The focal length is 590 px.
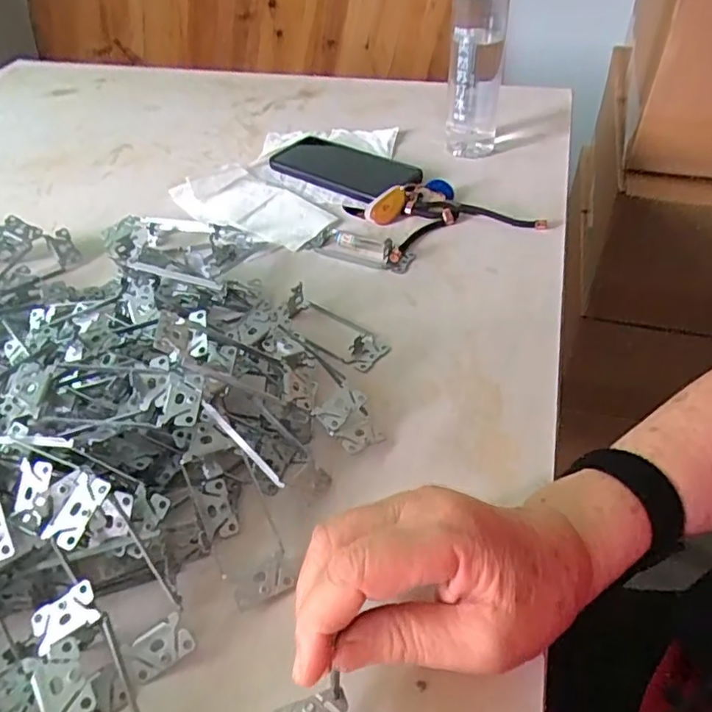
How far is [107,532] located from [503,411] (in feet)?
0.84

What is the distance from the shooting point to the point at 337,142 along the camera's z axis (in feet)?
2.22

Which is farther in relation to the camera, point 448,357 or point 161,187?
point 161,187

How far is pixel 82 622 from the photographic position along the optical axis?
0.28 metres

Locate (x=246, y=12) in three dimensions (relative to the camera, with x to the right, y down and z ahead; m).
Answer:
(-0.256, -0.798, 1.362)

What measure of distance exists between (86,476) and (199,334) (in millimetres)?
111

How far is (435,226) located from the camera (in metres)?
0.55

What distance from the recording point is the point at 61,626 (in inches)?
11.03

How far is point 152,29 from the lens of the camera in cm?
137.1

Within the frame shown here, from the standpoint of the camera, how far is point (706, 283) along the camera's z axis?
0.80 meters

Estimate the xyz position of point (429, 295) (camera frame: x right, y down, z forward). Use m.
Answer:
(0.061, -0.051, 0.489)

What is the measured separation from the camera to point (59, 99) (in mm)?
829

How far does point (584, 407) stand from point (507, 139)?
0.49 m

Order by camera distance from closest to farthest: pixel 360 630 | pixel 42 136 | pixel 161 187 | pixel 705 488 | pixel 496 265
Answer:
pixel 360 630 < pixel 705 488 < pixel 496 265 < pixel 161 187 < pixel 42 136

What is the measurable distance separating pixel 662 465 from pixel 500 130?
1.642ft

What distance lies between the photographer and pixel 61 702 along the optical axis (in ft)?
0.79

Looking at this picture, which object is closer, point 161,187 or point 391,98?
point 161,187

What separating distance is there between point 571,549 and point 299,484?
15.4 centimetres

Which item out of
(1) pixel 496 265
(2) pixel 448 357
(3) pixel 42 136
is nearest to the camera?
(2) pixel 448 357

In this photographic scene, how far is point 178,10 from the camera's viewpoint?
4.434 feet

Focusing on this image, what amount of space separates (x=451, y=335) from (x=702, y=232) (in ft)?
1.57

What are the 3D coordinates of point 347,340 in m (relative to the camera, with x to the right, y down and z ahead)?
(-0.006, -0.012, 0.444)

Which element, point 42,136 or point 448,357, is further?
point 42,136
